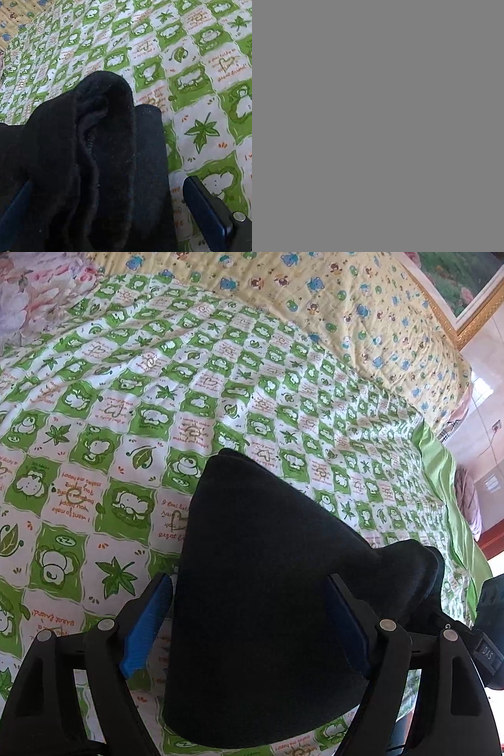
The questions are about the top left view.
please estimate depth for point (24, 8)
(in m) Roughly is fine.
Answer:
0.46
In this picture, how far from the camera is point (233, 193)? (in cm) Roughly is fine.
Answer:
10
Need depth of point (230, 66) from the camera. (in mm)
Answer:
137
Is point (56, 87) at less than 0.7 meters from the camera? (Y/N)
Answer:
Y
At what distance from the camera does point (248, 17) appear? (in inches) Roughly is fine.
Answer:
6
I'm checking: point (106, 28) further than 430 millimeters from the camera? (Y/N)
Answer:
N
